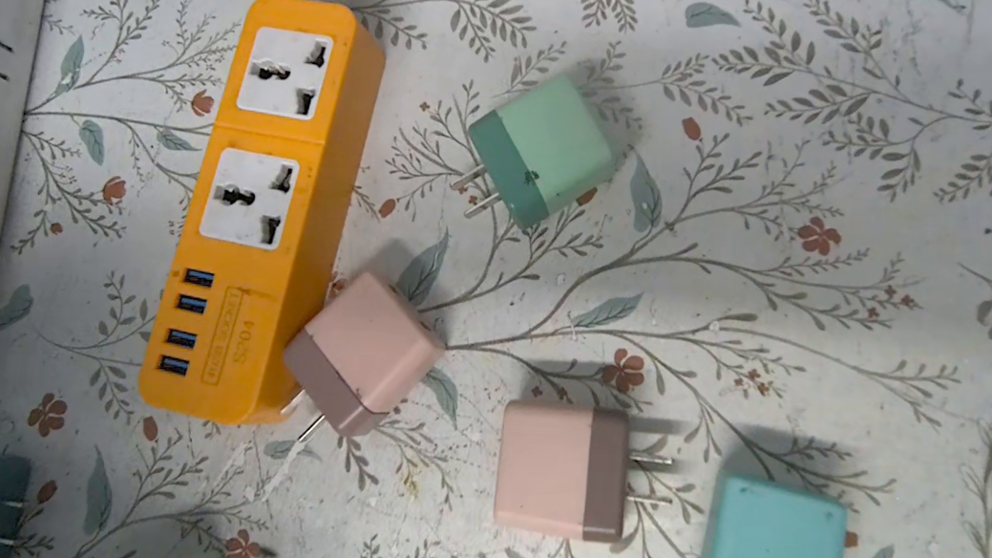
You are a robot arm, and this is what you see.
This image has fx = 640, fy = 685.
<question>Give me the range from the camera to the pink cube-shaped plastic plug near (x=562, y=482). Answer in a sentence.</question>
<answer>The range from the camera to the pink cube-shaped plastic plug near (x=562, y=482) is 22.0 cm.</answer>
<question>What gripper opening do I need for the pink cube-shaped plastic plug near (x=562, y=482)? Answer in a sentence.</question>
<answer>The pink cube-shaped plastic plug near (x=562, y=482) is roughly 4.5 cm across.</answer>
